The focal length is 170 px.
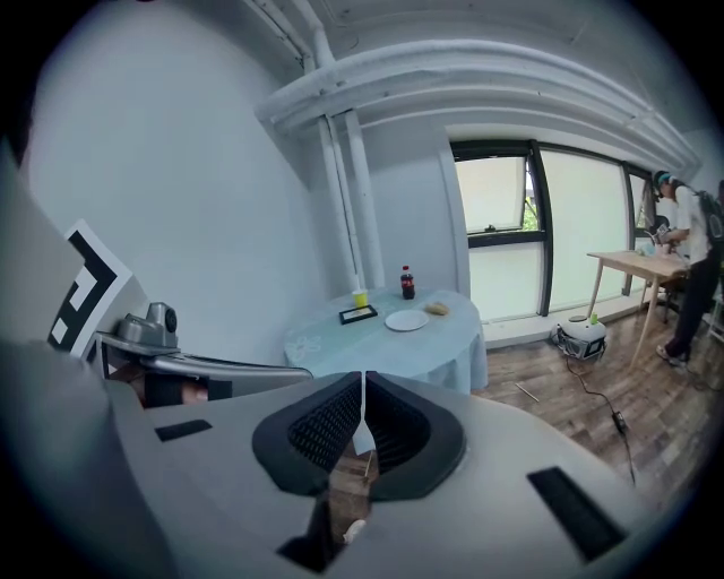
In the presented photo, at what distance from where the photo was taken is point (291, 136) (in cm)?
102.4

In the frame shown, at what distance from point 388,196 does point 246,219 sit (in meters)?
0.932

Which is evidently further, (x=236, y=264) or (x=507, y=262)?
(x=507, y=262)

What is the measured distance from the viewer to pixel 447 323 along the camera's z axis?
51.9 centimetres

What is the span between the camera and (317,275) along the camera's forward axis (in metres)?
1.277

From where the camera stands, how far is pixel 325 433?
65 mm

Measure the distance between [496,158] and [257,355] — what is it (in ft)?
7.615

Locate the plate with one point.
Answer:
(405, 320)

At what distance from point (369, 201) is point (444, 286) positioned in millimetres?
803

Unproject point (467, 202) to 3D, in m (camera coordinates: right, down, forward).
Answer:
(0.999, -0.819, 1.374)

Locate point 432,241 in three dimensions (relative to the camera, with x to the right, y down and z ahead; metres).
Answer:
(0.500, -0.340, 1.145)

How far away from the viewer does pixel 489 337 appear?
4.089 feet

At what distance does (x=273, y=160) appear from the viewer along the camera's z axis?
0.860 metres

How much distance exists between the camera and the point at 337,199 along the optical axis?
40.27 inches

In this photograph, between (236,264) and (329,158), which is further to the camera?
(329,158)

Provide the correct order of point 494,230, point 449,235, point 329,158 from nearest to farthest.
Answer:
point 329,158 → point 449,235 → point 494,230

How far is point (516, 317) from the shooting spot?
136.5 cm

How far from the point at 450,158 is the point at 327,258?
46.21 inches
